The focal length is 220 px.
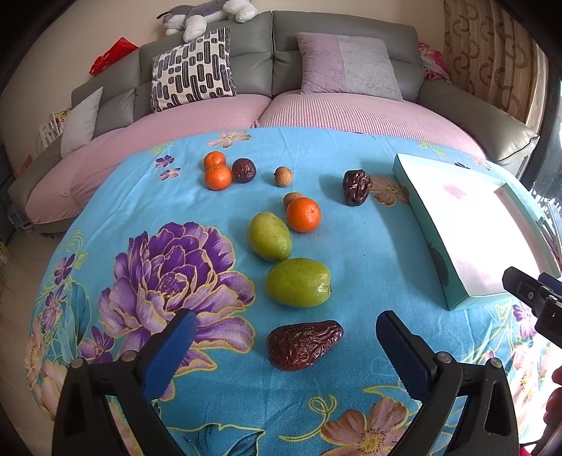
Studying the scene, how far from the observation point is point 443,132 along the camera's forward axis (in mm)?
431

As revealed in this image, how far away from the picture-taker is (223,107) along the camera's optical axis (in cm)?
57.3

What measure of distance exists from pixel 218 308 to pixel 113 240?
18.5 centimetres

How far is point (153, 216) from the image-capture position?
243 millimetres

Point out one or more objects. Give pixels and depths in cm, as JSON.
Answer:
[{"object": "wrinkled date", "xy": [304, 345], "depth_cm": 12.9}, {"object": "box wall", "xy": [426, 224], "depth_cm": 19.4}, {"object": "cloth", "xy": [369, 245], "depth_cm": 20.2}]

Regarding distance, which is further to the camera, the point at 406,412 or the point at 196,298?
the point at 196,298

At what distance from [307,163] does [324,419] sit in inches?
12.20

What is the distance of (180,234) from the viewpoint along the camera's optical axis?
22.0 cm

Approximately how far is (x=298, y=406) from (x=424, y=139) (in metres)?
0.598

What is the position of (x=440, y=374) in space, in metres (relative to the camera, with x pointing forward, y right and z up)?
(0.053, 0.057, -0.046)

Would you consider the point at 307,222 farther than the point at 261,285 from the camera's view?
Yes

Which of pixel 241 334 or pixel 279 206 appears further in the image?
pixel 279 206

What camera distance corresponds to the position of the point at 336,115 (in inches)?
17.81

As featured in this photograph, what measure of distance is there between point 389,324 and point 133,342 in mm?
199

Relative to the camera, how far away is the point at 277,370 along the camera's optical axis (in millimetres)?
135

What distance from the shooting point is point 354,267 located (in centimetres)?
18.7

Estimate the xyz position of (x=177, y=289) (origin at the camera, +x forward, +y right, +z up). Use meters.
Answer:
(0.178, -0.098, -0.039)

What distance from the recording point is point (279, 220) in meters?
0.193
